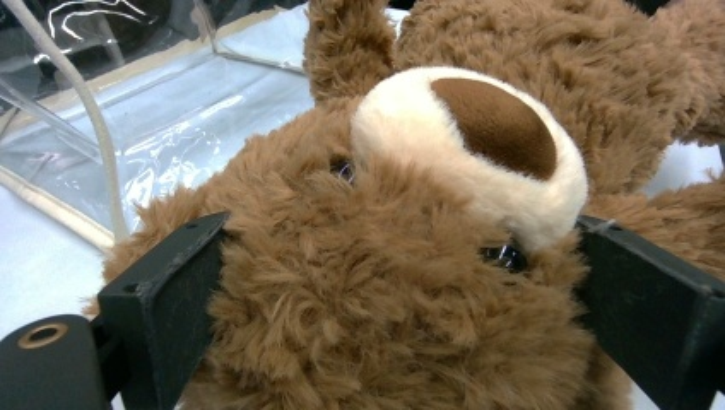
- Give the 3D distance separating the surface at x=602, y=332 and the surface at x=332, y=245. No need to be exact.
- That's roughly 6 cm.
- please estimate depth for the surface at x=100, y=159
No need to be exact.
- Depth: 28 cm.
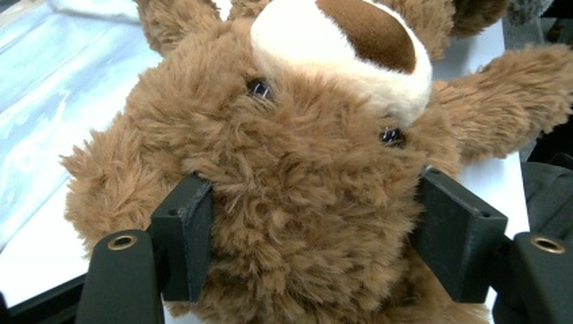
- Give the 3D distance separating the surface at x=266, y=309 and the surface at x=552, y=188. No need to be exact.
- That's roughly 36 cm.
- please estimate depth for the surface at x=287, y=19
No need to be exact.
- Depth: 8 cm.
